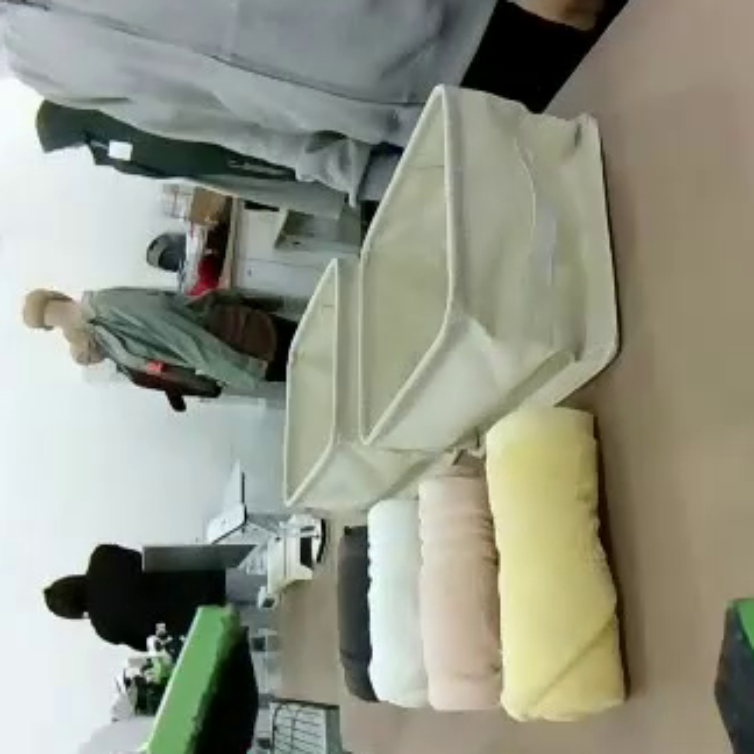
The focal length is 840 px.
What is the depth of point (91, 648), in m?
4.24
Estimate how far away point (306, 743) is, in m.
2.31
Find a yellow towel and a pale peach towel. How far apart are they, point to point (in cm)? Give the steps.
Yellow towel: pixel (559, 622), depth ~ 53.3 cm
Pale peach towel: pixel (461, 564), depth ~ 70.5 cm
Gap in the image plane ~ 7.2 cm
Depth gap = 70.5 - 53.3 = 17.2 cm
Distance = sqrt(gap in the image plane**2 + depth gap**2) = sqrt(7.2**2 + 17.2**2) = 18.6 cm
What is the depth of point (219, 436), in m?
5.15
